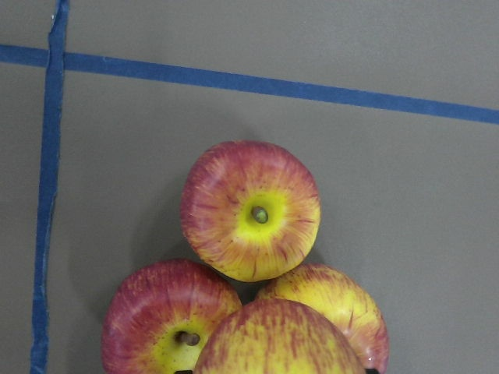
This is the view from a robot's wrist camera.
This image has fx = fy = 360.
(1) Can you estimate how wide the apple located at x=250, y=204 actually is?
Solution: Roughly 2.6 inches
